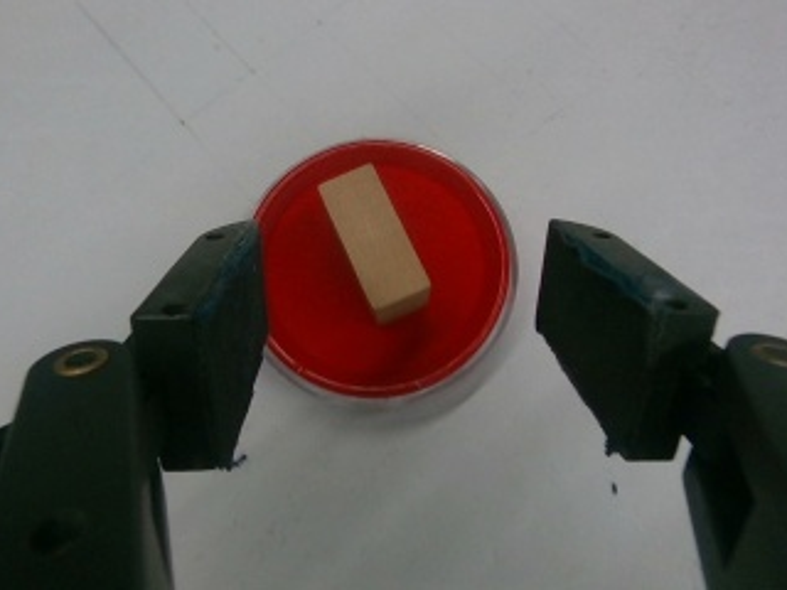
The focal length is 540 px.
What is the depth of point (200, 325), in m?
0.074
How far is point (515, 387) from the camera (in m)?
0.155
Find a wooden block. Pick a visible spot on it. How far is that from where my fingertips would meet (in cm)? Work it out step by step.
Where the fingertips would meet: pixel (400, 272), depth ≈ 10.8 cm
Wooden block: pixel (360, 207), depth ≈ 13.1 cm
Ahead = object depth - fingertip depth = 13.1 - 10.8 = 2.3 cm
Right of the fingertips ≈ -0.9 cm
Down from the fingertips ≈ -1.7 cm
Distance = √(ahead² + right² + down²) = √(2.3² + (-0.9)² + (-1.7)²) = 3.0 cm
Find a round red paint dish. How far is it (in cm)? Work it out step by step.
Position in the image: (355, 360)
Opposite edges: (376, 142), (399, 399)
Span in pixels = √((399 - 376)² + (399 - 142)²) = 258 px
Physical span ≈ 7.6 cm
Distance from the camera = focal length · physical span / span in pixels = 540 · 7.6 / 258 = 15.9 cm
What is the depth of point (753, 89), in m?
0.174
